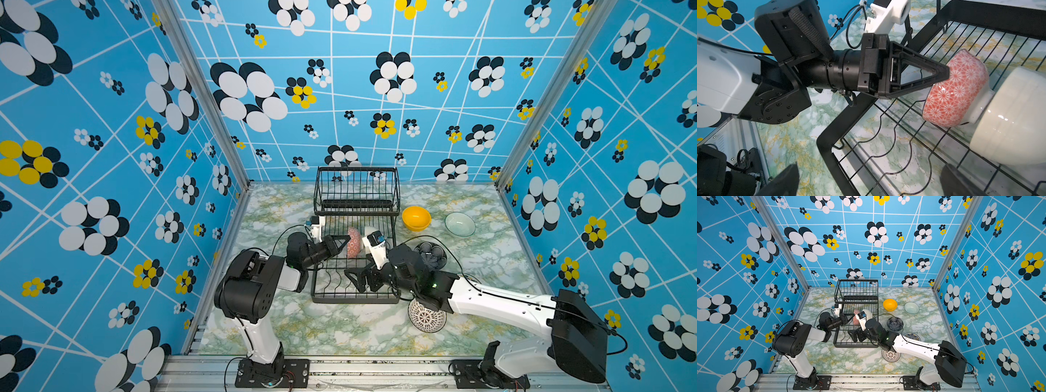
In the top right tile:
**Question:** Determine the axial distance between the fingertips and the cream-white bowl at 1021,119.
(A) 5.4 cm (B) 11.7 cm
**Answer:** A

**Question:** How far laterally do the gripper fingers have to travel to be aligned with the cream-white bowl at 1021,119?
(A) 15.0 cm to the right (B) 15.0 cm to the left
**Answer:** A

